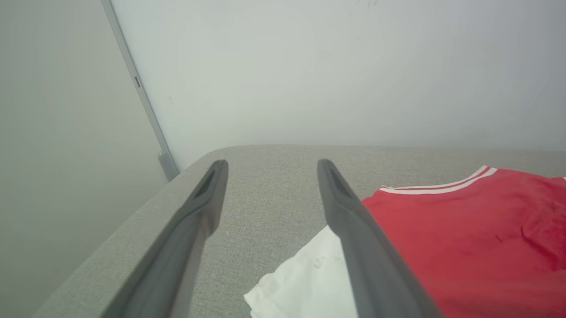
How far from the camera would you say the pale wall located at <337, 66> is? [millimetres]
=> 549 mm
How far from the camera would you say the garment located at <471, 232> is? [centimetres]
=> 22.8 cm
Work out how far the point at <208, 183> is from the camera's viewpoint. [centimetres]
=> 9.0 cm
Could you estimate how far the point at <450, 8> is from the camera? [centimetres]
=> 43.0 cm
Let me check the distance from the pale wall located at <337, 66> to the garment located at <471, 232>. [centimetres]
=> 44.7 cm
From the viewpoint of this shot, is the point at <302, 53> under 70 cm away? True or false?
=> true
